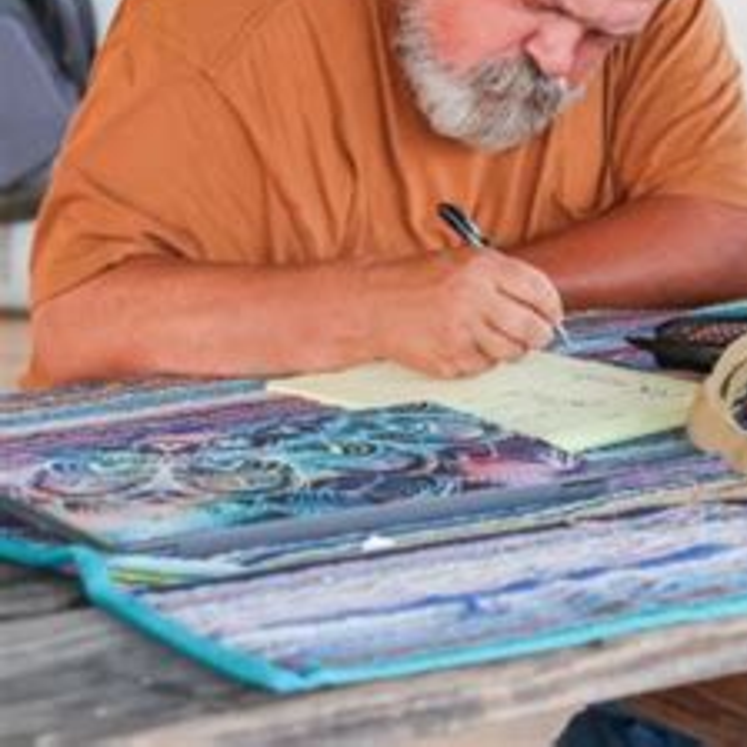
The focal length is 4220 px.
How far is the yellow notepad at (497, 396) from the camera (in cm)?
348.6
